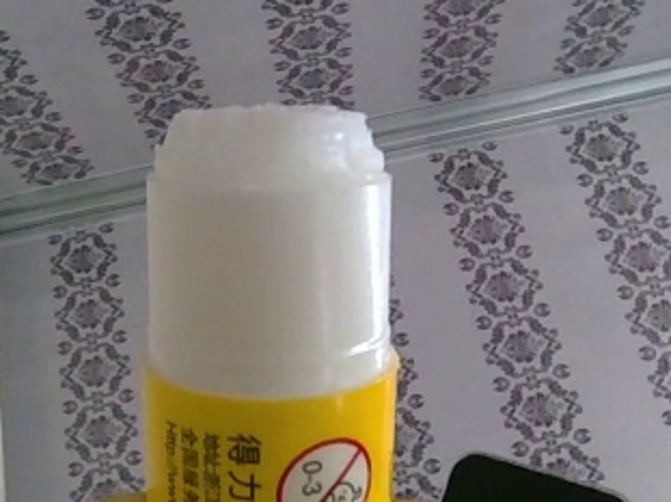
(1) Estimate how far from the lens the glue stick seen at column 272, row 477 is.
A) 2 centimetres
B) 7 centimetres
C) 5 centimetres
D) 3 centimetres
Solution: B
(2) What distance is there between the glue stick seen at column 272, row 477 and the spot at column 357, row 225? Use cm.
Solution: 2 centimetres
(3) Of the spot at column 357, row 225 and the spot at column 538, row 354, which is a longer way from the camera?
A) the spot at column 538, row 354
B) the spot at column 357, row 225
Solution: A
